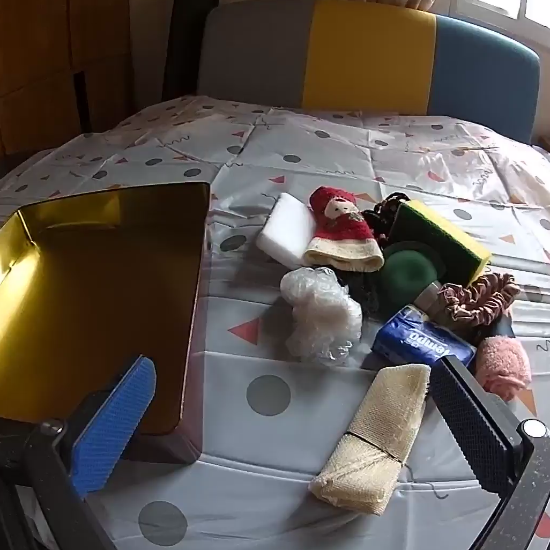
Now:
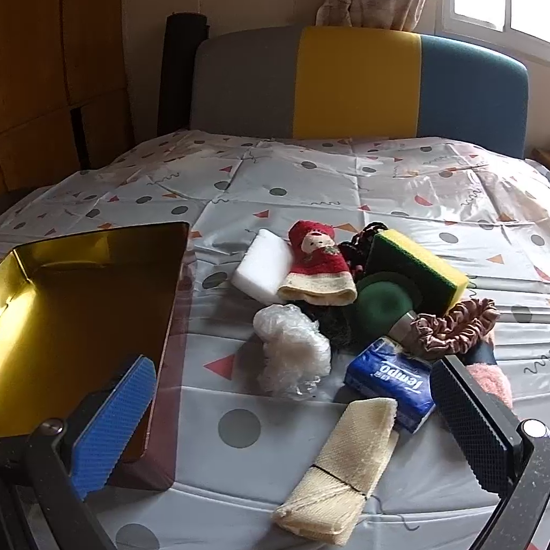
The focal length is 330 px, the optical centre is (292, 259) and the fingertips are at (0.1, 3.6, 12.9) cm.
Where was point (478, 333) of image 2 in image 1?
[501, 305]
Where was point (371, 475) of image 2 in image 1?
[407, 441]
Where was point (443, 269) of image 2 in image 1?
[468, 242]
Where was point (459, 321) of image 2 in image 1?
[483, 293]
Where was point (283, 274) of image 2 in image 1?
[308, 238]
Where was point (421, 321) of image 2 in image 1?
[448, 290]
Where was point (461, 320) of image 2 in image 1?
[484, 292]
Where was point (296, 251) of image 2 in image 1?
[318, 216]
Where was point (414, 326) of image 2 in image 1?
[441, 295]
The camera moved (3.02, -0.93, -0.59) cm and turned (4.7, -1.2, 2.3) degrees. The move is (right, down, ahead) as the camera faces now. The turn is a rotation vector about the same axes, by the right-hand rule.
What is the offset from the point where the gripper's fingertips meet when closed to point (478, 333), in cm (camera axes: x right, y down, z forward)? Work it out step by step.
Match in image 1: (501, 305)
Lens distortion: too large to triangulate
Depth ≈ 23.2 cm
Right of the camera ≈ 15.2 cm
Down from the camera ≈ 6.0 cm
Offset = (right, down, depth) − fingertips = (15.2, 6.0, 23.2) − (0.1, 3.6, 12.9) = (15.1, 2.4, 10.3) cm
Between the fingers? no
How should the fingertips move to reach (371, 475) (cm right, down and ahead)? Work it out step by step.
Match in image 1: (407, 441)
Lens distortion: too large to triangulate
Depth ≈ 16.2 cm
Right of the camera ≈ 4.7 cm
Down from the camera ≈ 12.9 cm
Offset = (right, down, depth) − fingertips = (4.7, 12.9, 16.2) − (0.1, 3.6, 12.9) = (4.6, 9.3, 3.3) cm
Between the fingers? no
